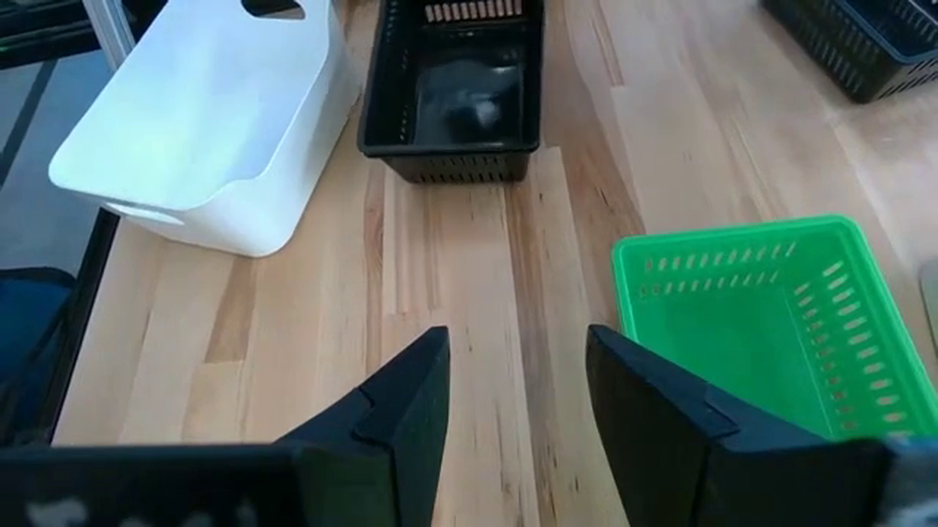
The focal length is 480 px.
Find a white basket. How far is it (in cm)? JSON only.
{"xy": [197, 148], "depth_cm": 38.9}
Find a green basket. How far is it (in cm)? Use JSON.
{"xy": [756, 302], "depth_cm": 27.4}
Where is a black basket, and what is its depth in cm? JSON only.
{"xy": [450, 114], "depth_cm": 37.4}
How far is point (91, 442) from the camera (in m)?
0.31
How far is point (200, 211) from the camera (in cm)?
27.8
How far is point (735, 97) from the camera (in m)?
0.34
